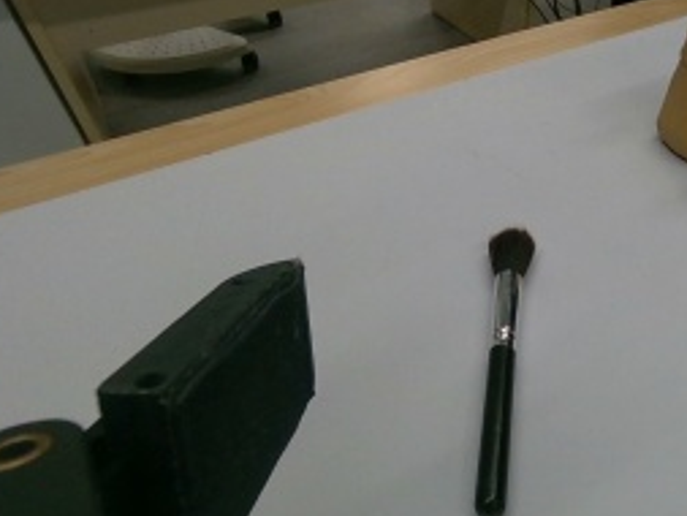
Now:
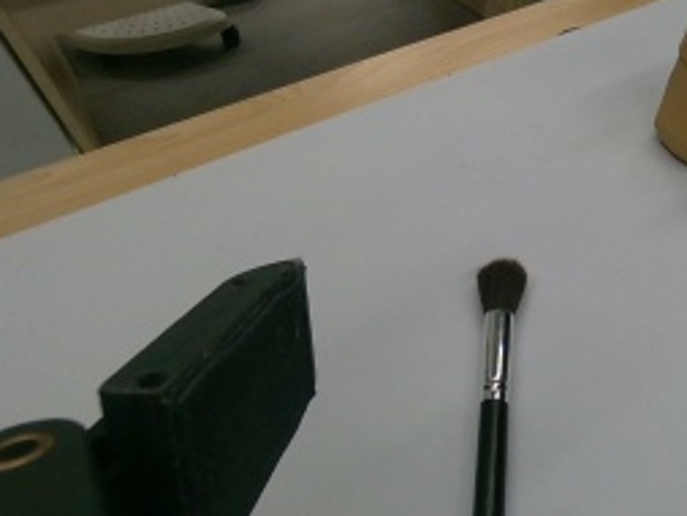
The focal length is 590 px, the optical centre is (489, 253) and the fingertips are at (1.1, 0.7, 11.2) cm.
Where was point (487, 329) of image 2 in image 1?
[497, 288]
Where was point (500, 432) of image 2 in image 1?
[507, 377]
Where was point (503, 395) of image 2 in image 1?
[511, 343]
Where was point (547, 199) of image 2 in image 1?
[554, 185]
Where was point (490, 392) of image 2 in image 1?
[498, 340]
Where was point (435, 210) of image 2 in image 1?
[450, 190]
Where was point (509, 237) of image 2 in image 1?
[518, 216]
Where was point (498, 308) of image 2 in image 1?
[508, 269]
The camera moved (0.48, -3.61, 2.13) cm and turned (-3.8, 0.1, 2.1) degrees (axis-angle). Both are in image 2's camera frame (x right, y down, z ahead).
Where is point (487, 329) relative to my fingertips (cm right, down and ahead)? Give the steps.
Same point in image 1: (497, 288)
Lens distortion: small
With the camera's turn undone = (497, 288) rotated by (3.8, -0.1, -2.1) degrees = (497, 249)
Parallax in y = 249 − 329 = -80 px
Pixels from centre = 249 − 253 = -4 px
Depth = (focal length × move down − pixels from centre × move ahead) / parallax = (590 × (-3.61) − (-4) × 2.13) / (-80) = (-2129.9 − (-8.52)) / (-80) = -2121.38 / (-80) = 26.5 cm
Right of the camera = (x − centre x) × depth / focal length = (487 − 489) × 26.5 / 590 = -0.1 cm
Down from the camera = (y − centre y) × depth / focal length = (329 − 253) × 26.5 / 590 = 3.4 cm
From the fingertips = (right, down, depth) − fingertips = (-0.1, 3.4, 26.5) − (1.1, 0.7, 11.2) = (-1.2, 2.7, 15.3) cm
If I closed now, would that point be between the fingertips? no
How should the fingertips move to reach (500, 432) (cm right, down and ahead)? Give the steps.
Same point in image 1: (507, 377)
Lens distortion: small
With the camera's turn undone = (507, 377) rotated by (3.8, -0.1, -2.1) degrees = (510, 336)
Parallax in y = 336 − 432 = -96 px
Pixels from centre = 336 − 253 = 83 px
Depth = (focal length × move down − pixels from centre × move ahead) / parallax = (590 × (-3.61) − 83 × 2.13) / (-96) = (-2129.9 − 176.79) / (-96) = -2306.69 / (-96) = 24.0 cm
Right of the camera = (x − centre x) × depth / focal length = (500 − 489) × 24.0 / 590 = 0.4 cm
Down from the camera = (y − centre y) × depth / focal length = (432 − 253) × 24.0 / 590 = 7.3 cm
From the fingertips = (right, down, depth) − fingertips = (0.4, 7.3, 24.0) − (1.1, 0.7, 11.2) = (-0.7, 6.6, 12.8) cm
If I closed now, would that point be between the fingertips? no
